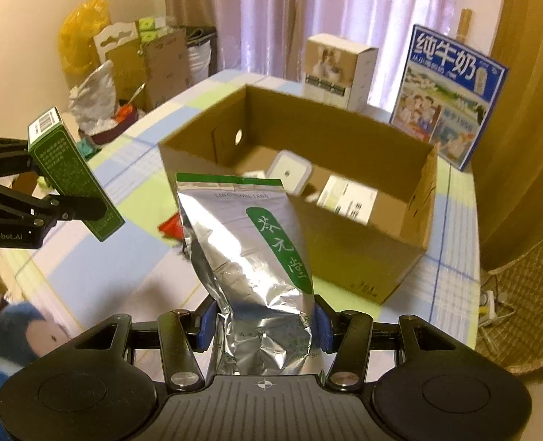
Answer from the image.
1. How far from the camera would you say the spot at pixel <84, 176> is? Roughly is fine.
Approximately 17 centimetres.
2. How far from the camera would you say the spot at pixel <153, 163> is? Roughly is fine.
Approximately 49 centimetres.
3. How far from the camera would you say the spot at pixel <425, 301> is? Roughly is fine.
Approximately 32 centimetres.
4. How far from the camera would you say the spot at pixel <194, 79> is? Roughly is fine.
Approximately 150 centimetres.
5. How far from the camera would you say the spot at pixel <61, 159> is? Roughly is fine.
Approximately 15 centimetres.
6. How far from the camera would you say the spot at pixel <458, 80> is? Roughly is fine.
Approximately 41 centimetres.
